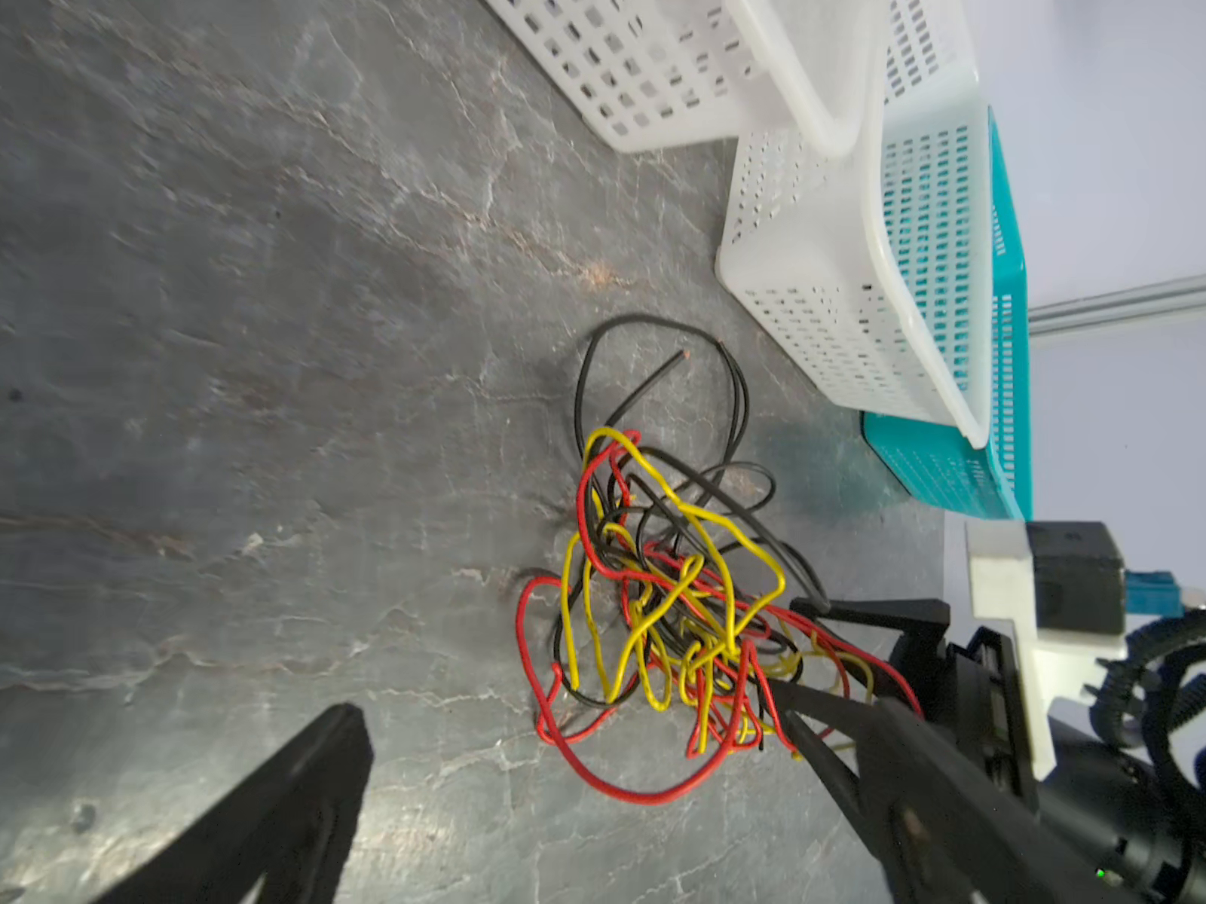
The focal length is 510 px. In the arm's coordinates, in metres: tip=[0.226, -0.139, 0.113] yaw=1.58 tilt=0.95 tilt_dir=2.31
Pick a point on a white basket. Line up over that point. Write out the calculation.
White basket: pixel (671, 73)
Where the gripper would land: (368, 640)
Error right in the picture ~ 0.074 m
Error up in the picture ~ 0.189 m
Picture right, in the arm's axes = (cos(yaw), sin(yaw)) = (cos(1.58), sin(1.58)) = (-0.009, 1.000)
Picture up, in the arm's axes = (-sin(yaw), cos(yaw)) = (-1.000, -0.009)
Move = error right * picture right + error up * picture up = 0.074 * (-0.009, 1.000) + 0.189 * (-1.000, -0.009) = (-0.190, 0.072) m
New position = tip + move = (0.226, -0.139) + (-0.190, 0.072) = (0.036, -0.067) m
Length of the move = sqrt((-0.190)**2 + 0.072**2) = 0.203 m
Lined up already (within 0.02 m)? 0.203 >= 0.02, so no
